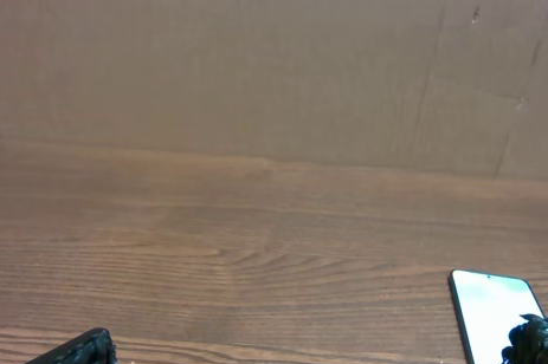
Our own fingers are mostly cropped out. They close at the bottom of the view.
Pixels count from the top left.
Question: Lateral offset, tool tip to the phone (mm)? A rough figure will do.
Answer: 177 right

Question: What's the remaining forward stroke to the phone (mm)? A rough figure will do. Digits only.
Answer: 216

